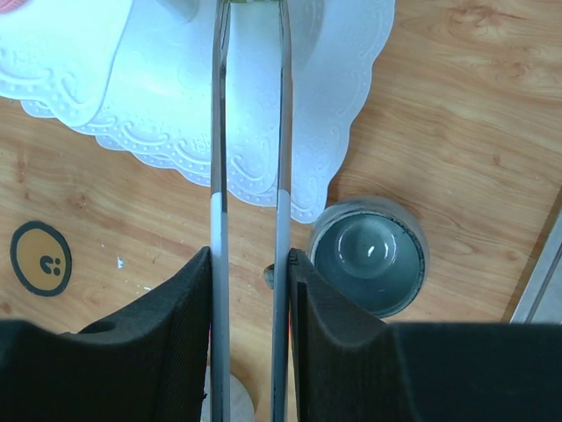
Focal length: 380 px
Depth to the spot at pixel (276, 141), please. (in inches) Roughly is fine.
9

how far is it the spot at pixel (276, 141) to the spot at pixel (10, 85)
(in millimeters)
136

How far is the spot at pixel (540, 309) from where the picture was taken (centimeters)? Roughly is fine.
33

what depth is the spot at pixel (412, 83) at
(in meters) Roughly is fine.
0.34

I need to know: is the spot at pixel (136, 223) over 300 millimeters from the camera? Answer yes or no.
yes

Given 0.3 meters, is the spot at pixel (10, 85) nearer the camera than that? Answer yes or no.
yes

